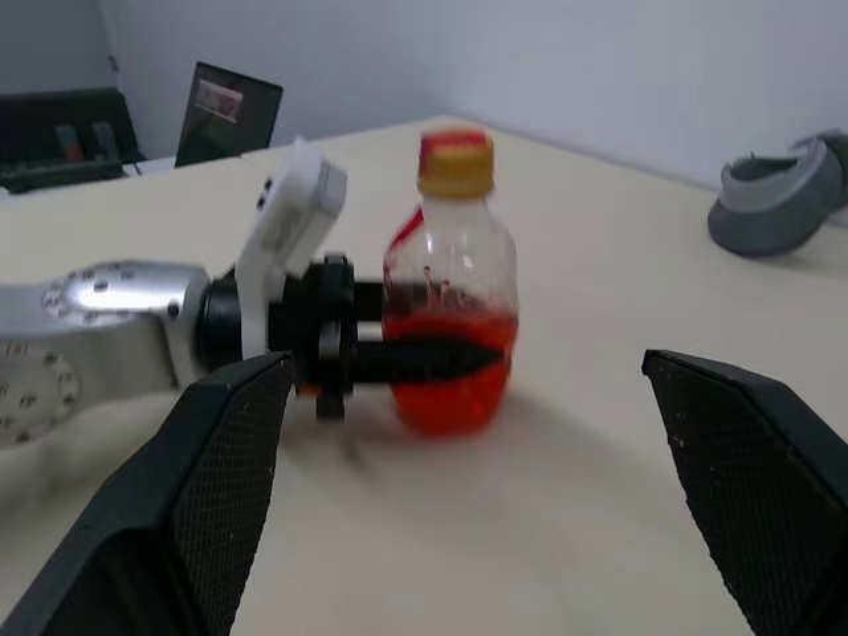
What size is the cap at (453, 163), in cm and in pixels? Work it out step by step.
Real size: about 2.9 cm
Edges: (420, 163), (493, 163)
Size in pixels = 493 - 420 = 73 px
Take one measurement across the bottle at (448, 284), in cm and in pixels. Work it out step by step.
Real size: about 6.0 cm
Edges: (384, 284), (516, 284)
Size in pixels = 516 - 384 = 132 px
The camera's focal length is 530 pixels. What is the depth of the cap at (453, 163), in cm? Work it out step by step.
Depth = focal length * real size / size in pixels = 530 * 2.9 / 73 = 21.1 cm
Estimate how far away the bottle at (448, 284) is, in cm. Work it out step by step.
Depth = focal length * real size / size in pixels = 530 * 6.0 / 132 = 24.1 cm
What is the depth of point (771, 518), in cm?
6.7
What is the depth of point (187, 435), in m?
0.066
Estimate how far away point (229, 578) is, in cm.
7.0
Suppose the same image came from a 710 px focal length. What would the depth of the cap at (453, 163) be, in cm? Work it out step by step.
Depth = focal length * real size / size in pixels = 710 * 2.9 / 73 = 28.2 cm
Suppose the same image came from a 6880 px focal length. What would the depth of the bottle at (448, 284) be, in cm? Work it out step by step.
Depth = focal length * real size / size in pixels = 6880 * 6.0 / 132 = 312.7 cm
